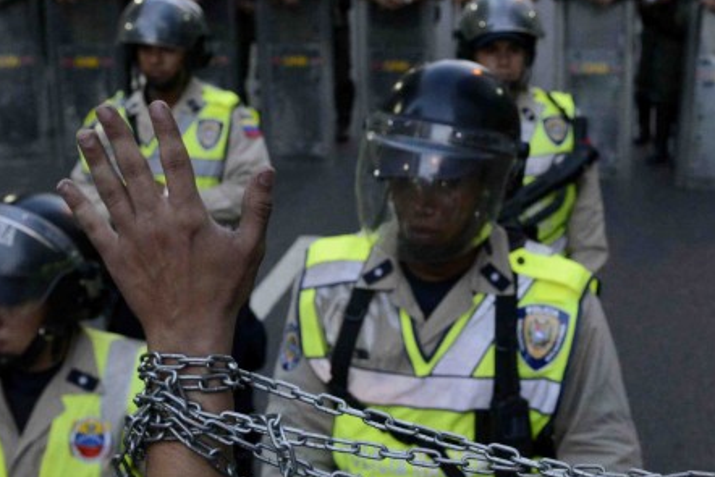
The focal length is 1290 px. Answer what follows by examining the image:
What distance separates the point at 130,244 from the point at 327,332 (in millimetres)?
1589

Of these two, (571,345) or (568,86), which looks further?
(568,86)

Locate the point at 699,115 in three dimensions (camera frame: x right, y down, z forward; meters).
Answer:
(2.64, -0.96, 9.74)

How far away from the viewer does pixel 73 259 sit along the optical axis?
3.47 metres

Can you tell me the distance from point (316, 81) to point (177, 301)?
9901 millimetres

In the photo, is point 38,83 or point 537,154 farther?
point 38,83

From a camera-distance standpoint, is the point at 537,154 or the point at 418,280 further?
the point at 537,154

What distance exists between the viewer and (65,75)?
37.2 feet

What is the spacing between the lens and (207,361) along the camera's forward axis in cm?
146

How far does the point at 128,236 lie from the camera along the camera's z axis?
147cm

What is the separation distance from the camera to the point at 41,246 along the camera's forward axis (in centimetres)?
342

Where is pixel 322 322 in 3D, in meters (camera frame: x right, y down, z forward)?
(-0.08, 0.20, 3.05)

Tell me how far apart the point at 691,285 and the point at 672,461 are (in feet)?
8.06

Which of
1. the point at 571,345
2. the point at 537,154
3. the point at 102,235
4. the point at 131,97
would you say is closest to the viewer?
the point at 102,235

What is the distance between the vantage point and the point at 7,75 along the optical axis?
36.7 feet

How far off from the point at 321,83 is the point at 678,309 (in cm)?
483

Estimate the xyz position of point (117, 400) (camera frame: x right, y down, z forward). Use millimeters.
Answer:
(-570, 389, 3221)

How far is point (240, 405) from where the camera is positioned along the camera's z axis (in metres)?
1.88

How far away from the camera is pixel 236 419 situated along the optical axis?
1.47m

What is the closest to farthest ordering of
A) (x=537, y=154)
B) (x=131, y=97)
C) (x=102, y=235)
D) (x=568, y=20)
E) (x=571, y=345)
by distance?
(x=102, y=235), (x=571, y=345), (x=537, y=154), (x=131, y=97), (x=568, y=20)

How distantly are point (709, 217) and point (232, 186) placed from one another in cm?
481

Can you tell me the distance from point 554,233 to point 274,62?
6.94m

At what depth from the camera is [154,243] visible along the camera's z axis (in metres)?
1.47
